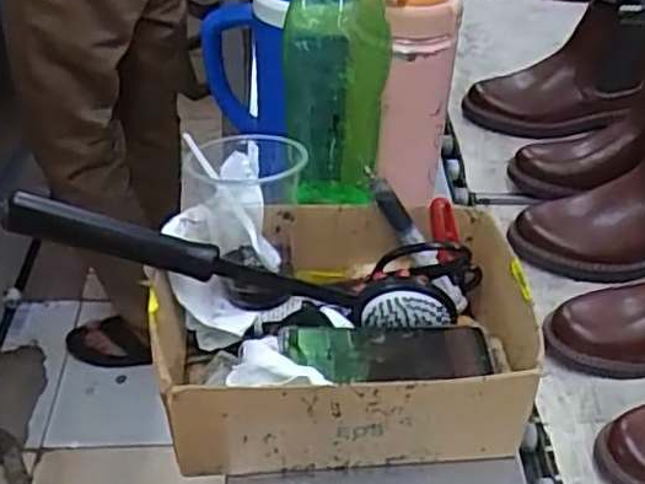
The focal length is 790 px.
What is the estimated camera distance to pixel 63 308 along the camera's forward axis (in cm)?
170.0

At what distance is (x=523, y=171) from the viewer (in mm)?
916

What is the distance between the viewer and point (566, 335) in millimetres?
711

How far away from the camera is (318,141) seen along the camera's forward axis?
2.325 feet

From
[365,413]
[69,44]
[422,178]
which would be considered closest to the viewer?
[365,413]

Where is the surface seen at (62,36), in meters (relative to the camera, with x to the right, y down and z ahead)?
(-0.389, -0.309, 1.240)

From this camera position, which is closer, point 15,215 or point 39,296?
point 15,215

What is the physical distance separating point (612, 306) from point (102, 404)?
3.621ft

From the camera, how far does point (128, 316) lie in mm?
1661

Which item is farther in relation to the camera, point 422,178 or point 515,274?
point 422,178

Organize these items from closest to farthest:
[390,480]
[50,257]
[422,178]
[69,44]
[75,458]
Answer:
[390,480]
[422,178]
[69,44]
[75,458]
[50,257]

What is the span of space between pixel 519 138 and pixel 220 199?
1.623 ft

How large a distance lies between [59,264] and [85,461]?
40.2 cm

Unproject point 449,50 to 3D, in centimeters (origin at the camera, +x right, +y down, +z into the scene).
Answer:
(11.0, -16.5, 68.1)

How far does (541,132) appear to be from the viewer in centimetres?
100.1

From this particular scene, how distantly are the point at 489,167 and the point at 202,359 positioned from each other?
1.545 feet

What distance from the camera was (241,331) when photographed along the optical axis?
26.00 inches

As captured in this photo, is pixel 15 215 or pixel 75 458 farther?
pixel 75 458

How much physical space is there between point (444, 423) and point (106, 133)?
0.977 meters

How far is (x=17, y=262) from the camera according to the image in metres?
1.527

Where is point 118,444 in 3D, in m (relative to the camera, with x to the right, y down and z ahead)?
(-0.368, 0.367, 1.460)

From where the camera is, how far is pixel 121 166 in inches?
55.54

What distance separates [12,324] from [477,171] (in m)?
1.072
